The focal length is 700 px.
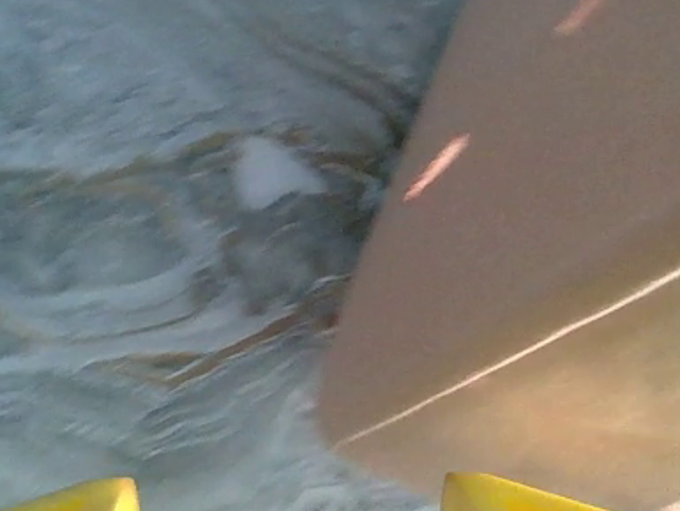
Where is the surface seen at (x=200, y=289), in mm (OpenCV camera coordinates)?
(-28, 7, 136)

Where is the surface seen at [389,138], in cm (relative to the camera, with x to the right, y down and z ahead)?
(1.2, -3.0, 18.0)

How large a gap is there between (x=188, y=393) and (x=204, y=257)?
2.8 centimetres

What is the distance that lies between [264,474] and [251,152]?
0.228 feet

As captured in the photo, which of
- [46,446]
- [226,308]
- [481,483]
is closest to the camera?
[481,483]

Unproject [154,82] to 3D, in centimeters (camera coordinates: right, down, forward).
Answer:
(-4.1, -3.8, 14.9)

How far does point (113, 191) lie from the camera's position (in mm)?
134

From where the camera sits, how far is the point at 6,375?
0.11 meters

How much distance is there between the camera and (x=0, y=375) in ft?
0.36

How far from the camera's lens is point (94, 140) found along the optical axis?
136 millimetres

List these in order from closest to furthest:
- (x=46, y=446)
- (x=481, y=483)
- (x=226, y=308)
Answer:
1. (x=481, y=483)
2. (x=46, y=446)
3. (x=226, y=308)

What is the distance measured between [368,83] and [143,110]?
0.06m

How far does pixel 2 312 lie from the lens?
115 mm

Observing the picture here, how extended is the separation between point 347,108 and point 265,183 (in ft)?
0.12

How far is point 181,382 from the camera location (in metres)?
0.13

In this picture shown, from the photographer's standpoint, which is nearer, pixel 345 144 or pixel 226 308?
pixel 226 308

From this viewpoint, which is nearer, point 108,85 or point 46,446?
point 46,446

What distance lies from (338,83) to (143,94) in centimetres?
5.3

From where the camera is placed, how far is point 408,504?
0.14 metres

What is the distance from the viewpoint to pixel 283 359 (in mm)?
140

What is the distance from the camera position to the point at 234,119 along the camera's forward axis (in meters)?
0.16

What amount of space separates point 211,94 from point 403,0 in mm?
78

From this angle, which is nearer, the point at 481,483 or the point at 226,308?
the point at 481,483
